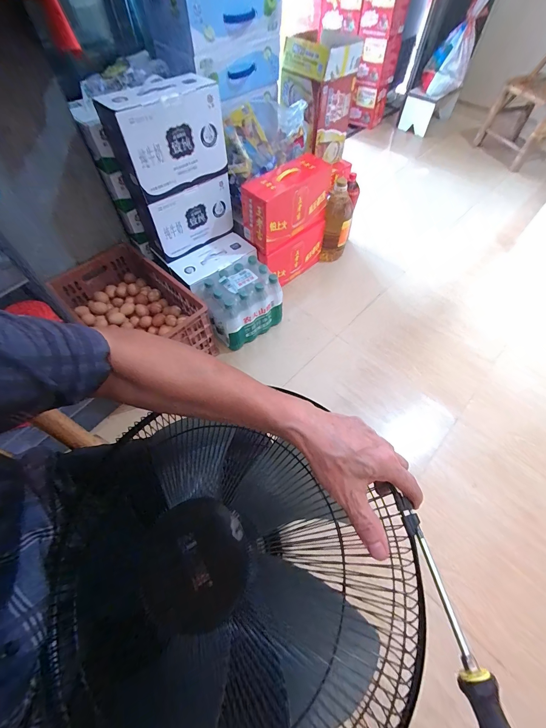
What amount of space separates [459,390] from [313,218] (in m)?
0.853

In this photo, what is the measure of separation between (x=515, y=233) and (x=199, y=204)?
1582mm

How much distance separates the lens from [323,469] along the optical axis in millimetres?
268

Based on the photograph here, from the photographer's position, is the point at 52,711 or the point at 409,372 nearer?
the point at 52,711

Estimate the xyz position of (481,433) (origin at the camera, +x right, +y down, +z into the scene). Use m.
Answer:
(0.660, 0.220, 0.934)

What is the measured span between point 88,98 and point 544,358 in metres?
1.760

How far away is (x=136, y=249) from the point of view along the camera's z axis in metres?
1.077

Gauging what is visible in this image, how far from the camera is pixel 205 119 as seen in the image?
0.818 m

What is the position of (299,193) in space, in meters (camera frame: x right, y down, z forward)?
(0.095, -0.599, 1.043)

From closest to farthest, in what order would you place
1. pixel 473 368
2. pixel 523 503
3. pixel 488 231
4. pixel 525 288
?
pixel 523 503, pixel 473 368, pixel 525 288, pixel 488 231

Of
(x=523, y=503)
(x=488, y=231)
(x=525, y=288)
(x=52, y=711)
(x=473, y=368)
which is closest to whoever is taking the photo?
(x=52, y=711)

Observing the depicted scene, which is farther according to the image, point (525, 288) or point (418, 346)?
point (525, 288)

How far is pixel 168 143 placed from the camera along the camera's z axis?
80.1 cm

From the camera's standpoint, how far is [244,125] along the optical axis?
993mm

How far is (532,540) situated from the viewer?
2.546ft

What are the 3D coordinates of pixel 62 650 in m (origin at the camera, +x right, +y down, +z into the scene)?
(-0.234, 0.319, 0.329)

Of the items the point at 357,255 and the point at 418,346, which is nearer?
the point at 418,346

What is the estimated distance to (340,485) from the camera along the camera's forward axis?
10.48 inches

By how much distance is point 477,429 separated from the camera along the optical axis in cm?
94.3

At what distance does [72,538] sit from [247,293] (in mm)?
758

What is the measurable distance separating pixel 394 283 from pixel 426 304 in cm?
16.1

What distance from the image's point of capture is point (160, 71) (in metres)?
0.859

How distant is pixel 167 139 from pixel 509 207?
183.6 cm
